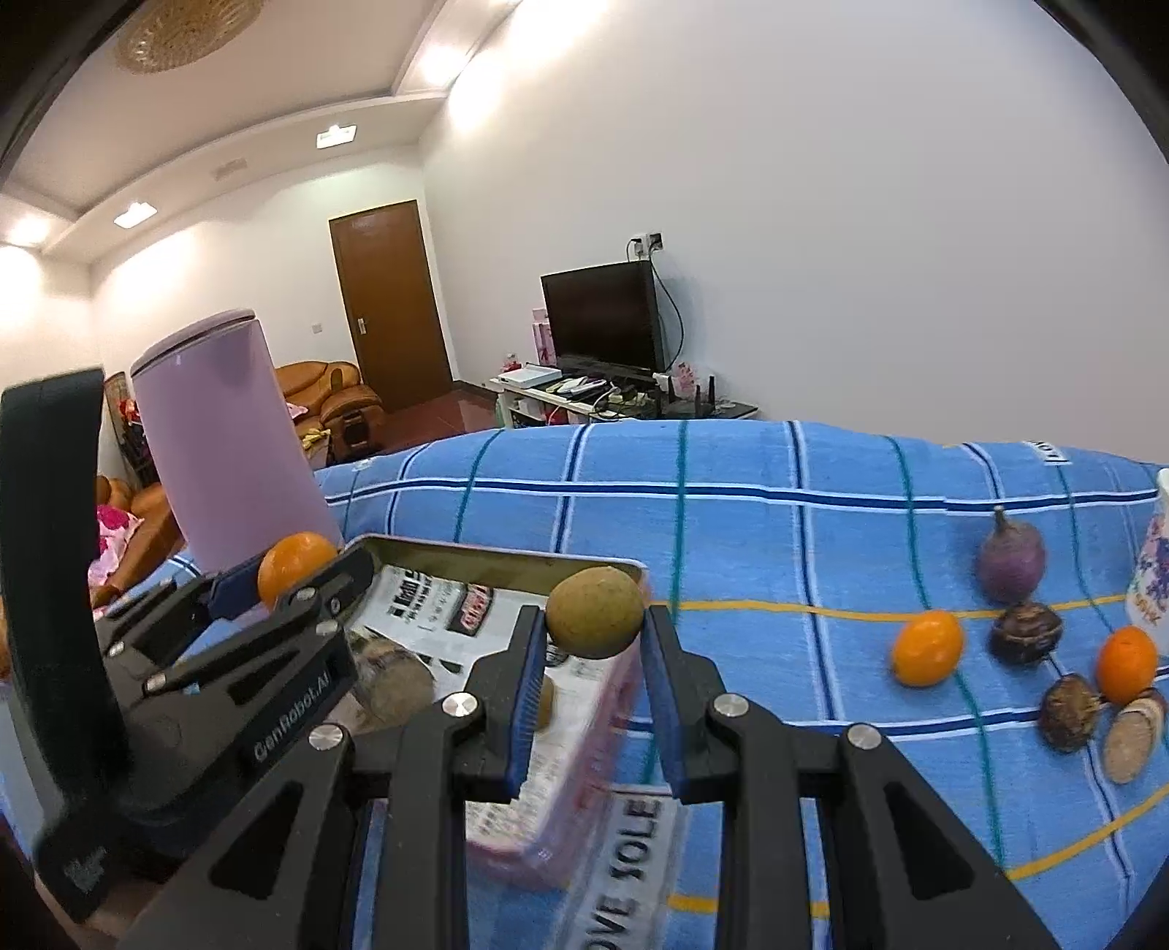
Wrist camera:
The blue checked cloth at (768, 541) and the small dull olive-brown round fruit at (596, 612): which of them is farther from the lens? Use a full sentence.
Comparing the small dull olive-brown round fruit at (596, 612) and the blue checked cloth at (768, 541), the more distant object is the blue checked cloth.
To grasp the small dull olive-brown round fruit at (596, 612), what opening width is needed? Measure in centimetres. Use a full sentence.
Width-wise, the small dull olive-brown round fruit at (596, 612) comes in at 2.6 centimetres.
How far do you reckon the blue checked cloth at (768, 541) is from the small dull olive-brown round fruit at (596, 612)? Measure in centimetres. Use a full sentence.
The distance of the blue checked cloth at (768, 541) from the small dull olive-brown round fruit at (596, 612) is about 18.4 centimetres.
